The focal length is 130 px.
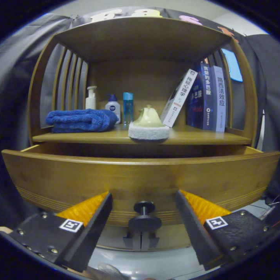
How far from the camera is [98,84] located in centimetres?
53.2

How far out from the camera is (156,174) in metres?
0.133

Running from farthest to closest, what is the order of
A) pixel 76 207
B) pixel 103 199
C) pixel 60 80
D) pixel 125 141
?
1. pixel 60 80
2. pixel 125 141
3. pixel 103 199
4. pixel 76 207

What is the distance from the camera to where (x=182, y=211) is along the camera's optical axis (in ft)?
0.345

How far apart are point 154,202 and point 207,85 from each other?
39.9 cm

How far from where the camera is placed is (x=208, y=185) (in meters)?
0.137

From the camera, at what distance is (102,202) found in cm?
10.8

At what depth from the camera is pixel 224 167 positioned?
0.133 m

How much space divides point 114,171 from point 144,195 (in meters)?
0.048

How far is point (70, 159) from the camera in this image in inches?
5.34

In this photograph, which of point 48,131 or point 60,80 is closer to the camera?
point 48,131

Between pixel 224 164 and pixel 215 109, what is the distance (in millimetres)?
276

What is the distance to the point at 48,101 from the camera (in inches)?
22.55

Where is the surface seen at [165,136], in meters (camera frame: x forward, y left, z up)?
(0.210, -0.042, 0.007)

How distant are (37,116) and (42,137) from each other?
0.068 meters

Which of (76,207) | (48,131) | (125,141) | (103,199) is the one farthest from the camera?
(48,131)

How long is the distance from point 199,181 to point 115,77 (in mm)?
585

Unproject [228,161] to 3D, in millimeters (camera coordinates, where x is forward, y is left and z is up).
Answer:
(132, -112, -30)

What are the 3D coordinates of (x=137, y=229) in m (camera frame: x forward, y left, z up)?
(0.104, 0.004, -0.109)

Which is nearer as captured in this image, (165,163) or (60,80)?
(165,163)

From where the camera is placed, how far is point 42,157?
13.4cm

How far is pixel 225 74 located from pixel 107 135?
41.0 centimetres

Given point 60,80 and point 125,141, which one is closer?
point 125,141
